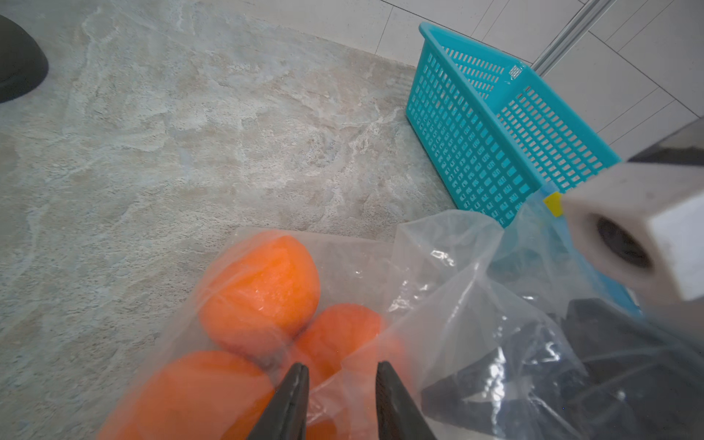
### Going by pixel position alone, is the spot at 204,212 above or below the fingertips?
In the picture, the spot at 204,212 is above the fingertips.

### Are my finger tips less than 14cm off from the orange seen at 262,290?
Yes.

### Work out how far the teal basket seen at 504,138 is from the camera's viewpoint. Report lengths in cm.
That's 23.8cm.

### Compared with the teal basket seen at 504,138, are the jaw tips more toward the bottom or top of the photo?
The jaw tips are closer to the bottom edge than the teal basket seen at 504,138.

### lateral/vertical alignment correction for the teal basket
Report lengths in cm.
Just 15.9cm to the right and 5.6cm up.

